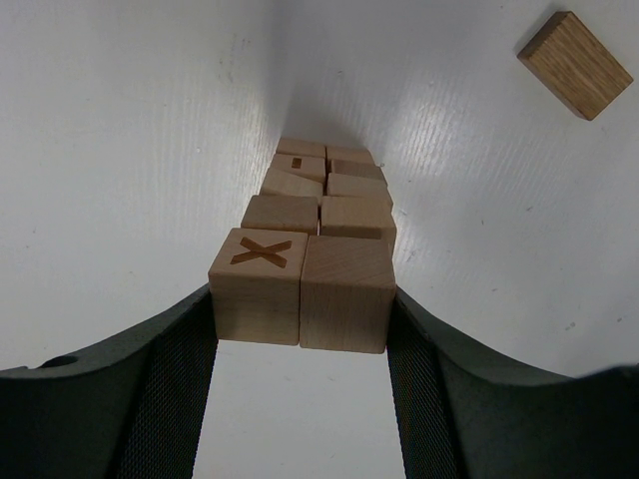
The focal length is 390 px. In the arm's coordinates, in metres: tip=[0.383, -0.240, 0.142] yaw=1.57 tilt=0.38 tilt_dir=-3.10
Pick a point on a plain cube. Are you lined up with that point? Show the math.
Plain cube: at (278, 214)
Spot straight below the gripper: (302, 288)
Offset right in the image ≈ -0.011 m
Offset up in the image ≈ 0.020 m
Image right, in the arm's axes = (cos(yaw), sin(yaw)) = (cos(1.57), sin(1.57)) = (0.001, 1.000)
Image up, in the arm's axes = (-sin(yaw), cos(yaw)) = (-1.000, 0.001)
Move = offset right · image right + offset up · image up = -0.011 · (0.001, 1.000) + 0.020 · (-1.000, 0.001) = (-0.020, -0.011) m
Target = tip + move = (0.383, -0.240) + (-0.020, -0.011) = (0.363, -0.251) m
Length of the move = √((-0.020)² + (-0.011)²) = 0.023 m
Lined up (within 0.02 m)? 0.023 ≥ 0.02, so no
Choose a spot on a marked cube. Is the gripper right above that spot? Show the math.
Marked cube: at (256, 268)
Spot straight below the gripper: (302, 288)
Offset right in the image ≈ -0.014 m
Offset up in the image ≈ 0.018 m
Image right, in the arm's axes = (cos(yaw), sin(yaw)) = (cos(1.57), sin(1.57)) = (0.001, 1.000)
Image up, in the arm's axes = (-sin(yaw), cos(yaw)) = (-1.000, 0.001)
Move = offset right · image right + offset up · image up = -0.014 · (0.001, 1.000) + 0.018 · (-1.000, 0.001) = (-0.018, -0.014) m
Target = tip + move = (0.383, -0.240) + (-0.018, -0.014) = (0.365, -0.254) m
Length of the move = √((-0.018)² + (-0.014)²) = 0.023 m
Lined up (within 0.02 m)? 0.023 ≥ 0.02, so no
